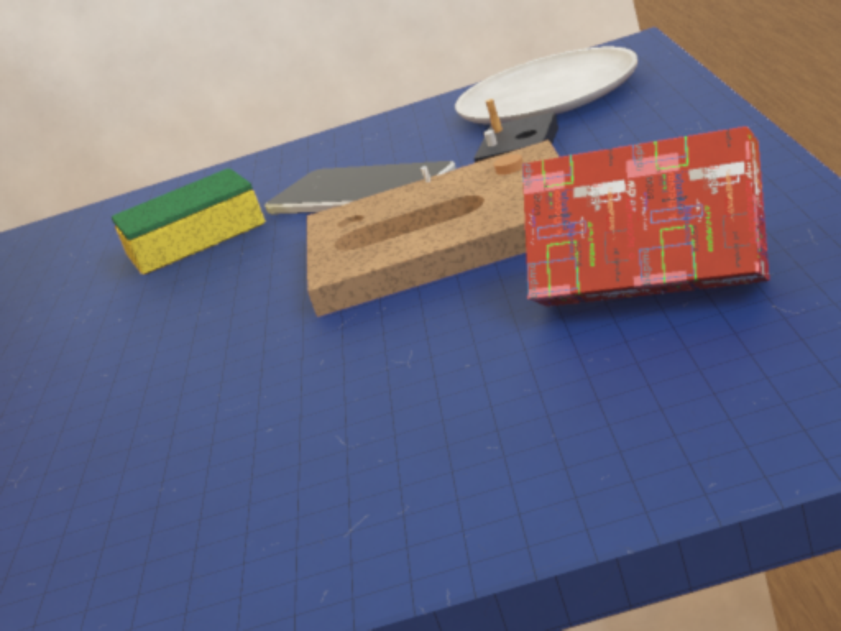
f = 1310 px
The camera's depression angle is 23°.
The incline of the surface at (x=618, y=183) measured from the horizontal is 53°.
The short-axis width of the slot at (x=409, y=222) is 3.8 centimeters.
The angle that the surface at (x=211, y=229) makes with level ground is 90°.
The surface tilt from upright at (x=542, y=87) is 90°.
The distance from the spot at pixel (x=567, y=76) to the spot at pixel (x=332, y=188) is 24.4 centimeters.
